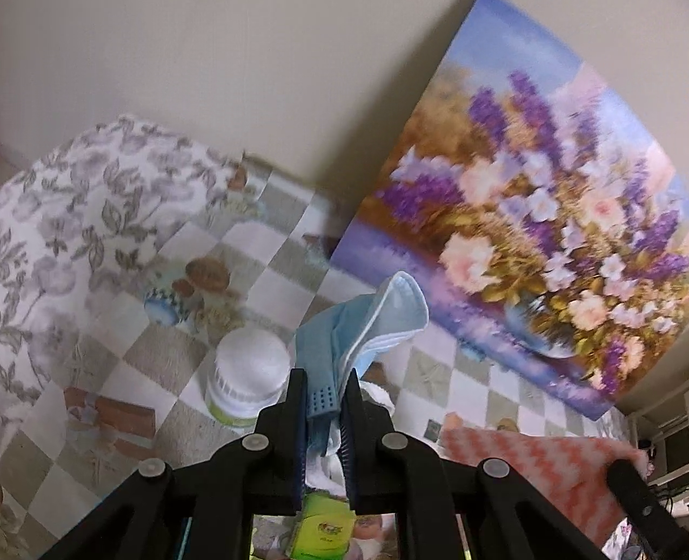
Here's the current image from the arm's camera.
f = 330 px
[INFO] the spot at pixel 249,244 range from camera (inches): 16
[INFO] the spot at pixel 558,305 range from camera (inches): 15
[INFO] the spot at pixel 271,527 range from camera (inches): 9
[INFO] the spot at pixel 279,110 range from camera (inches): 17
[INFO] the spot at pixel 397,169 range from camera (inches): 14
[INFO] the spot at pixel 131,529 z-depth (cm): 4
